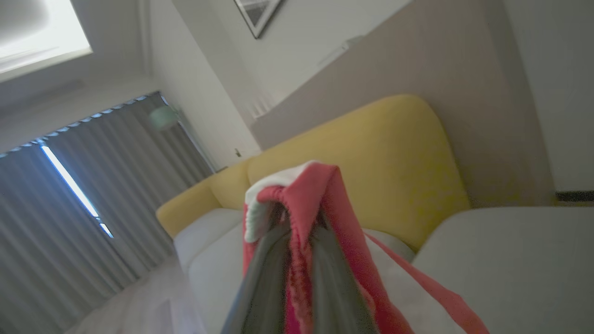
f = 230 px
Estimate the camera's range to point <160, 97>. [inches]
Approximately 127.9 in
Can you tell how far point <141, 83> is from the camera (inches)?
Approximately 122.5 in
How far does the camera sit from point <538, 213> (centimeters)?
Approximately 43.6 cm
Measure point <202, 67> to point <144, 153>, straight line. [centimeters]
Approximately 192.8 cm
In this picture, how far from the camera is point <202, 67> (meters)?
Approximately 1.799 m
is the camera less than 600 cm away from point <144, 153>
Yes
